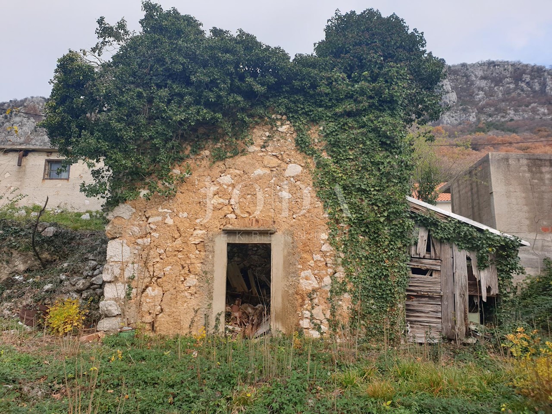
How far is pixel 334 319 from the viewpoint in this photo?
20.1 ft

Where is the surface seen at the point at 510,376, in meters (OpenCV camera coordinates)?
(3.07, 2.22, 4.43)

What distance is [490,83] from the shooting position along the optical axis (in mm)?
39094

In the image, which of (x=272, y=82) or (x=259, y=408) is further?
(x=272, y=82)

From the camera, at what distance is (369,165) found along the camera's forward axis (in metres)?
6.64

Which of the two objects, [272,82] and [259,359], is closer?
[259,359]

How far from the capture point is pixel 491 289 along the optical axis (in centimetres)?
652

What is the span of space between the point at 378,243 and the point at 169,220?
3.98 meters

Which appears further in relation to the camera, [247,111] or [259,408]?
[247,111]

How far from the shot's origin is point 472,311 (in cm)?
667

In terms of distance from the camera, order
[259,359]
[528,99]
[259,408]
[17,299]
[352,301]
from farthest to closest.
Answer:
[528,99] → [17,299] → [352,301] → [259,359] → [259,408]

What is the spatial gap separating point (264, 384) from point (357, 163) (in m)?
4.30

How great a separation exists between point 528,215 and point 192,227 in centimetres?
875

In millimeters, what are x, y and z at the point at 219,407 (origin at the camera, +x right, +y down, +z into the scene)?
(-644, 2273, 3838)

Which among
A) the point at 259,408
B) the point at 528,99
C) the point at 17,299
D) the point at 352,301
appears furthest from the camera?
the point at 528,99

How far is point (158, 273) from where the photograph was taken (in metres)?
6.26

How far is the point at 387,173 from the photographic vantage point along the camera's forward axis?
6578mm

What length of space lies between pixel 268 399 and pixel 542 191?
931cm

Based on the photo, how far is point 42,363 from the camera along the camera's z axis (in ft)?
15.1

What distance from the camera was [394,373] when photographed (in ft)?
15.4

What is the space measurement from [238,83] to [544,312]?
7.35 m

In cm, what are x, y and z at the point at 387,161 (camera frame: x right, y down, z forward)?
(218, -90, 659)

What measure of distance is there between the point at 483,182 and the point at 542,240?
6.92 ft
